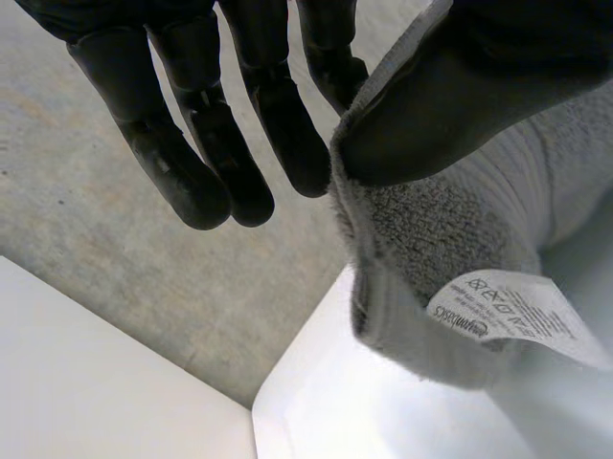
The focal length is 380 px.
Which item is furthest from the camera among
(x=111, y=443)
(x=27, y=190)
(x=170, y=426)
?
(x=27, y=190)

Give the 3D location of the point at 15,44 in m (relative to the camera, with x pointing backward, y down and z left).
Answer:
(-0.601, -0.304, 0.469)

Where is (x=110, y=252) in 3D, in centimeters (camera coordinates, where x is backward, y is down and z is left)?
(-64.5, 3.5, 33.9)

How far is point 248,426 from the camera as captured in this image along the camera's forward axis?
617 millimetres

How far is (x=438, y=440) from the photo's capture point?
334 millimetres

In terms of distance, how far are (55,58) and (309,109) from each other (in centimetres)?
43.5

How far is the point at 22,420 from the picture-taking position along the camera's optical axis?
1.185 ft

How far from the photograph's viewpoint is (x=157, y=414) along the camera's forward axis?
0.501m

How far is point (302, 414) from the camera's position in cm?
50.7

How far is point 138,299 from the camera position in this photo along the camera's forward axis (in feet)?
2.155

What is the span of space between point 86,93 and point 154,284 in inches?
13.56

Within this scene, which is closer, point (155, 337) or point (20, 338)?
point (20, 338)

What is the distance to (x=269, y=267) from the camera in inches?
27.67

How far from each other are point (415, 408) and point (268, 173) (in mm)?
468

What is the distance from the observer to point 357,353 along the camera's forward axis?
1.627 feet

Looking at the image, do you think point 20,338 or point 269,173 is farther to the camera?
point 269,173

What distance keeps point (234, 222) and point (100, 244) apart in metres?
0.230
